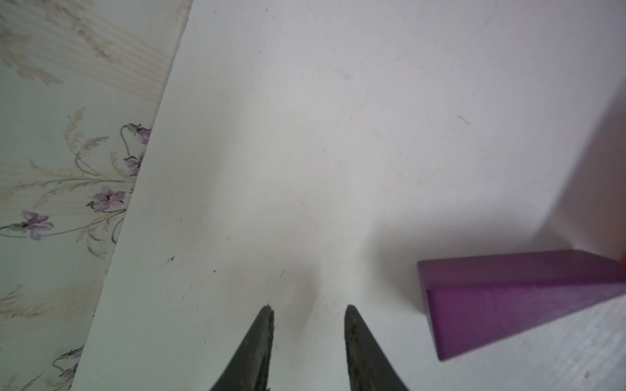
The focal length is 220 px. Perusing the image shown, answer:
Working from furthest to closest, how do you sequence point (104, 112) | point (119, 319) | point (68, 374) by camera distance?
point (68, 374) > point (119, 319) > point (104, 112)

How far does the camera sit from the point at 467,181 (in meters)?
0.10

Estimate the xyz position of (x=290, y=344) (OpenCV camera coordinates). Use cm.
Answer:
(-1.1, 8.4, 12.9)

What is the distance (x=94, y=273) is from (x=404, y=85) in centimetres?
29.4

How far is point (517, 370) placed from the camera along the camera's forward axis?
0.09m

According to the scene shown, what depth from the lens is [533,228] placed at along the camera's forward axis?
8.7 centimetres

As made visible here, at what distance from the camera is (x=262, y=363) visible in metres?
0.08

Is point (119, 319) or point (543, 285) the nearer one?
point (543, 285)

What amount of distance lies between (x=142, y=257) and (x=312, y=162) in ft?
0.51

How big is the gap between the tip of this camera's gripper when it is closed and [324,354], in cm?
4.4

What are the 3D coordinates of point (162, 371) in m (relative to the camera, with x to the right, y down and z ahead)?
(-0.112, 0.128, 0.167)

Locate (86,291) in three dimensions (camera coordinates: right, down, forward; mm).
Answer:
(-212, 88, 208)

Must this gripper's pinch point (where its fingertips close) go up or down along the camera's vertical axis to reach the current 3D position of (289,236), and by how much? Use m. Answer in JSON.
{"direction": "up", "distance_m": 0.027}

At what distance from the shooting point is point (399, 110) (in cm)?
10.4

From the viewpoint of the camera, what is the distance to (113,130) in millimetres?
173

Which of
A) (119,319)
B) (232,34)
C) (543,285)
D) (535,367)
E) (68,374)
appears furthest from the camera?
(68,374)

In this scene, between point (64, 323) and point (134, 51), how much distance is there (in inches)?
9.29

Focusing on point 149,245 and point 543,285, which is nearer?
point 543,285

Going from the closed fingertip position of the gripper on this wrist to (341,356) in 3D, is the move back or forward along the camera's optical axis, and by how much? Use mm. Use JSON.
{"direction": "forward", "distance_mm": 24}

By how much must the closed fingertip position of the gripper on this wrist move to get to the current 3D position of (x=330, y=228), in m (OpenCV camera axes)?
(0.011, -0.032, 0.023)

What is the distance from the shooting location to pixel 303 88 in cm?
12.2

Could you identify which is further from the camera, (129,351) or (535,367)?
(129,351)

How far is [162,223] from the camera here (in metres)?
0.16

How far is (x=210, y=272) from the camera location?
0.15 m

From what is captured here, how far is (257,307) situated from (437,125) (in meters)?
0.14

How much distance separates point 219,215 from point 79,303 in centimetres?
18.9

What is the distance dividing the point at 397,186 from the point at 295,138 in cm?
5.9
